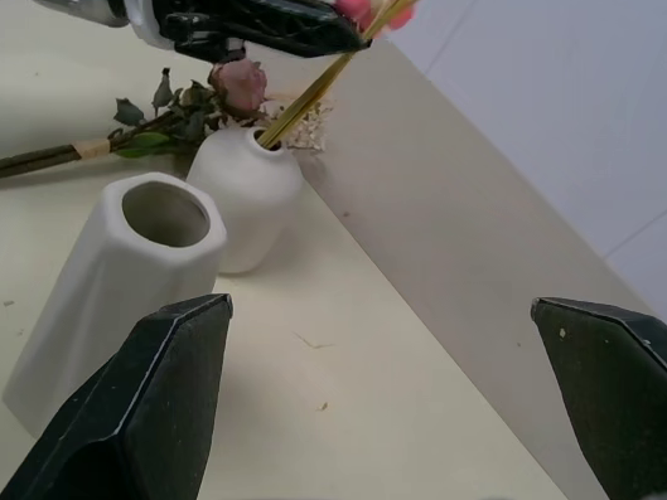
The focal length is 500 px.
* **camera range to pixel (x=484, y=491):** 36 cm
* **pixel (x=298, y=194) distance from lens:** 36 cm
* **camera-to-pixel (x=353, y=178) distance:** 54 cm
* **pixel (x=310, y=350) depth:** 37 cm
